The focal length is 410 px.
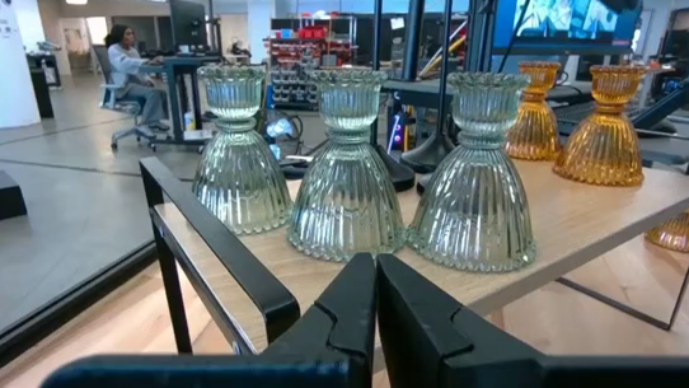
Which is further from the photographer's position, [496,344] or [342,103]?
[342,103]

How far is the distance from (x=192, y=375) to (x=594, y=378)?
3.5 cm

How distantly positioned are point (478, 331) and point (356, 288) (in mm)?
26

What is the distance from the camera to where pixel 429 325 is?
6.7cm

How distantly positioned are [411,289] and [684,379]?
0.161 feet

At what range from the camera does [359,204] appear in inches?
7.80

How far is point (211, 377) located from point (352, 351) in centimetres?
2.8

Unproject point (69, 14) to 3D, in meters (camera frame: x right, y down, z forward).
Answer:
(-2.479, -1.615, 3.644)

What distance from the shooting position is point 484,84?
7.82 inches

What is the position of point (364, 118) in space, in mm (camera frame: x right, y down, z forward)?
(9, -36, 197)

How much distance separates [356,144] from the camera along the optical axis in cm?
20.3

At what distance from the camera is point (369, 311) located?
0.073 meters

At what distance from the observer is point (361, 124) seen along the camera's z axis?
198 millimetres

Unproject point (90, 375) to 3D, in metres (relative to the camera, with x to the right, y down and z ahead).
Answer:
(-0.022, 0.016, 0.035)

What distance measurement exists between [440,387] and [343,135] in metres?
0.153

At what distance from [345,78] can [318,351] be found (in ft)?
0.510

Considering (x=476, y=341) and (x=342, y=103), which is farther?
(x=342, y=103)

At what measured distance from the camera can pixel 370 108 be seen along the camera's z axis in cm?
19.7

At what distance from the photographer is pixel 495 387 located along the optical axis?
0.142ft

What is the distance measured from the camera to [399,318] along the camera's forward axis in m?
0.080
